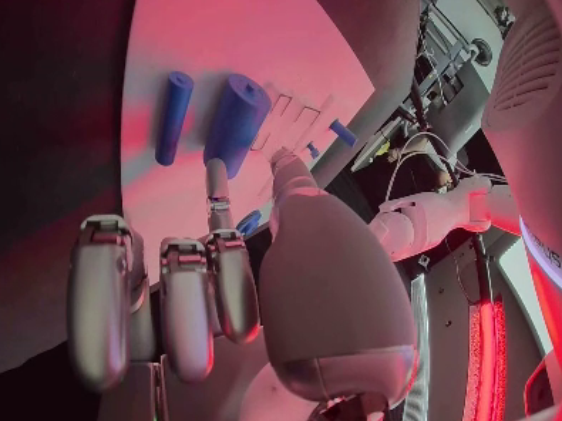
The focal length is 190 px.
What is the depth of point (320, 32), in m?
0.13
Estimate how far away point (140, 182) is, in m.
0.13
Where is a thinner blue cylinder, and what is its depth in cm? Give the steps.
Pixel: (172, 114)
Edges: (165, 166), (182, 73)
Size in pixels = sqrt((182 - 165)^2 + (166 - 73)^2) = 95 px
Actual size ≈ 4.8 cm
Distance = focal length * actual size / size in pixels = 190 * 4.8 / 95 = 9.6 cm
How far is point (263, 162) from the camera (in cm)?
24.6
